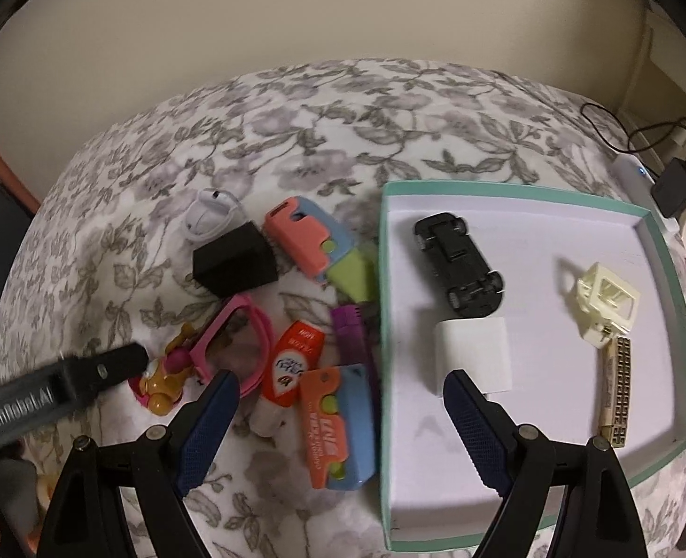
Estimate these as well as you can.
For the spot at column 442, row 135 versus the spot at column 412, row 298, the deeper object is the spot at column 442, row 135.
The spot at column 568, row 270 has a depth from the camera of 17 centimetres.
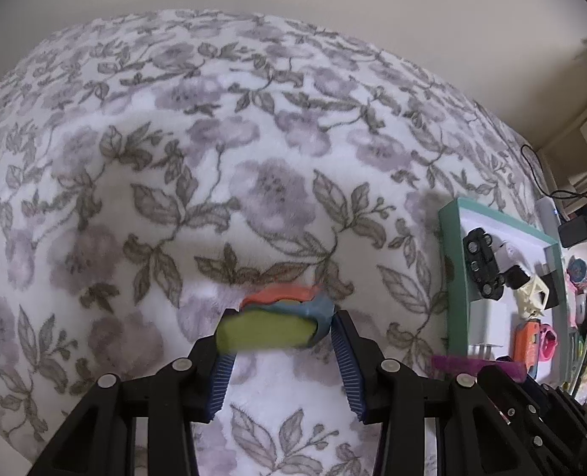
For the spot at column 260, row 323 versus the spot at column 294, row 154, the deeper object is the spot at column 294, row 154.
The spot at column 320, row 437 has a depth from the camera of 14 centimetres.
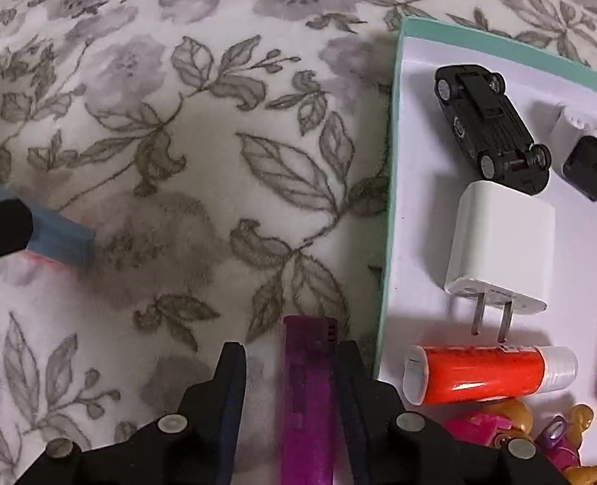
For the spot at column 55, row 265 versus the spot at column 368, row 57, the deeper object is the spot at column 368, row 57.
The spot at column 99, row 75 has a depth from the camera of 20 centimetres.
